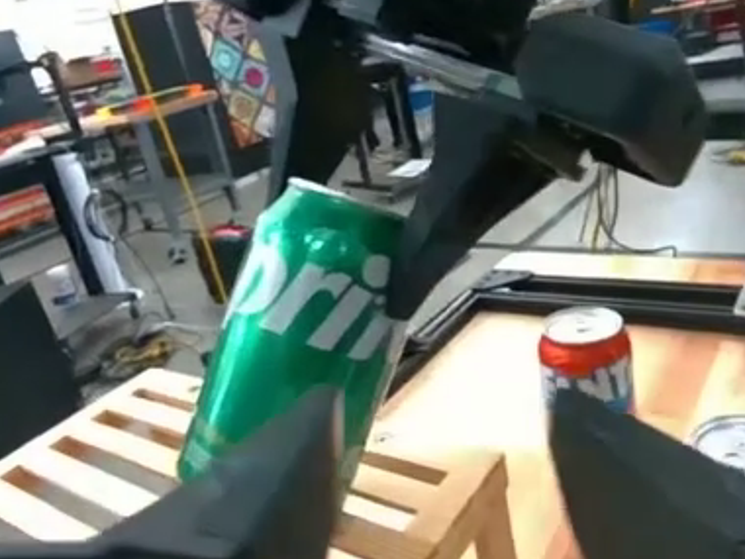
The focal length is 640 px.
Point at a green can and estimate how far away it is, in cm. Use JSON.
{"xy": [312, 336], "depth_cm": 20.9}
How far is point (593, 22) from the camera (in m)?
0.162
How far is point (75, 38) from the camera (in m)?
5.056
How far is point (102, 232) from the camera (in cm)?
331.3
